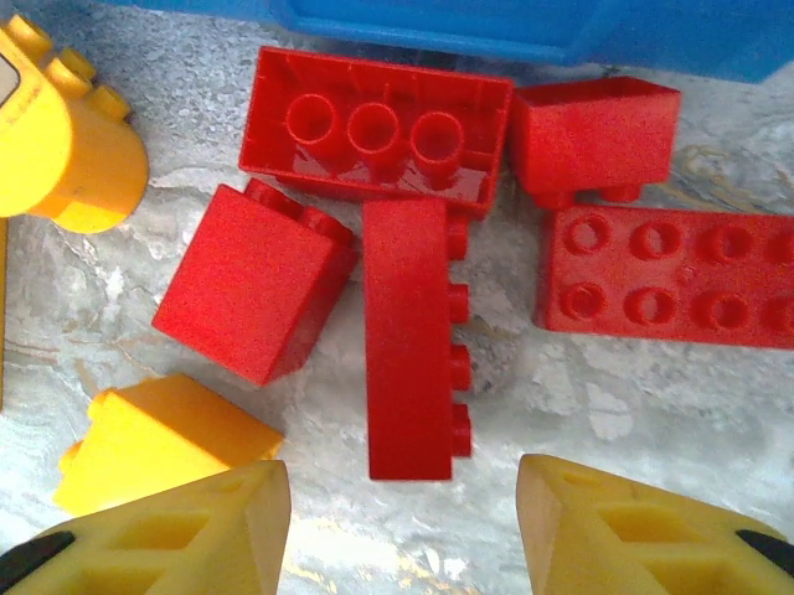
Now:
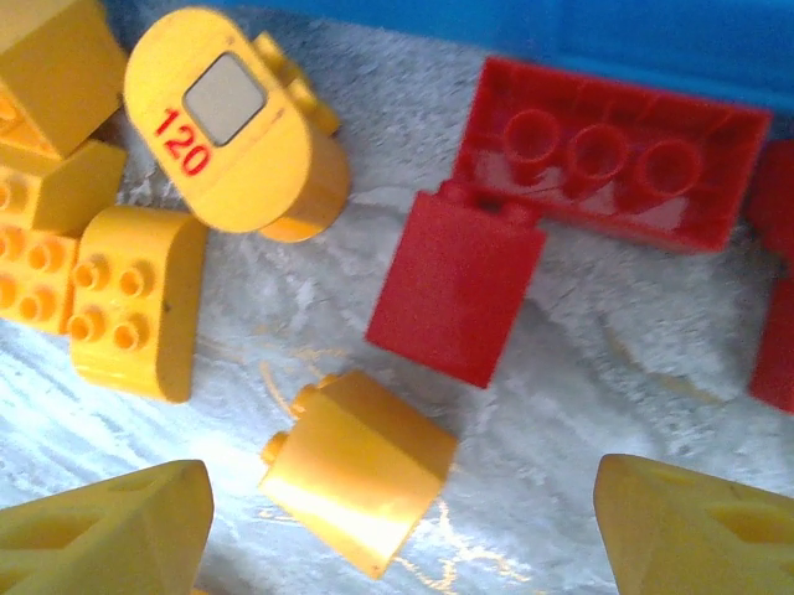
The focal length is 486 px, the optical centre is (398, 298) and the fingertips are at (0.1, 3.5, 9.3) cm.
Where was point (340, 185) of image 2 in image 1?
[135, 170]
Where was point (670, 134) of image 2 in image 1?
[434, 106]
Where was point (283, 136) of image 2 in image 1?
[41, 116]
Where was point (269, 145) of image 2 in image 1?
[27, 125]
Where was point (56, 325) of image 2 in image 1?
out of view
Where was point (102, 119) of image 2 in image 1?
out of view
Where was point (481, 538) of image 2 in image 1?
[313, 506]
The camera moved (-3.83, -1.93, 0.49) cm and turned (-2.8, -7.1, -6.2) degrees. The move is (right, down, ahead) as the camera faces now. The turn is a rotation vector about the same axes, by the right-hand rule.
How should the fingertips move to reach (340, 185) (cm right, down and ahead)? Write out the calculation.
Same point in image 1: (135, 170)
Lens distortion: small
With the camera's turn undone = (135, 170) rotated by (2.8, 7.1, 6.2) degrees = (221, 129)
Shift in x = 221 - 340 = -119 px
Pixels from centre = 221 - 398 = -177 px
Depth = (focal length · move right - pixels from centre · move ahead) / shift = (486 · (-3.83) - (-177) · 0.49) / (-119) = (-1861.38 - (-86.73)) / (-119) = -1774.65 / (-119) = 14.9 cm
Right of the camera = (x - centre x) · depth / focal length = (340 - 398) · 14.9 / 486 = -1.8 cm
Down from the camera = (y - centre y) · depth / focal length = (185 - 298) · 14.9 / 486 = -3.5 cm
From the fingertips = (right, down, depth) - fingertips = (-1.8, -3.5, 14.9) - (0.1, 3.5, 9.3) = (-1.9, -7.0, 5.6) cm
Between the fingers? no
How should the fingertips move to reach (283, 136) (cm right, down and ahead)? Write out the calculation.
Same point in image 1: (41, 116)
Lens distortion: small
With the camera's turn undone = (41, 116) rotated by (2.8, 7.1, 6.2) degrees = (141, 71)
Shift in x = 141 - 283 = -142 px
Pixels from centre = 141 - 398 = -257 px
Depth = (focal length · move right - pixels from centre · move ahead) / shift = (486 · (-3.83) - (-257) · 0.49) / (-142) = (-1861.38 - (-125.93)) / (-142) = -1735.45 / (-142) = 12.2 cm
Right of the camera = (x - centre x) · depth / focal length = (283 - 398) · 12.2 / 486 = -2.9 cm
Down from the camera = (y - centre y) · depth / focal length = (136 - 298) · 12.2 / 486 = -4.1 cm
From the fingertips = (right, down, depth) - fingertips = (-2.9, -4.1, 12.2) - (0.1, 3.5, 9.3) = (-3.0, -7.6, 2.9) cm
Between the fingers? no
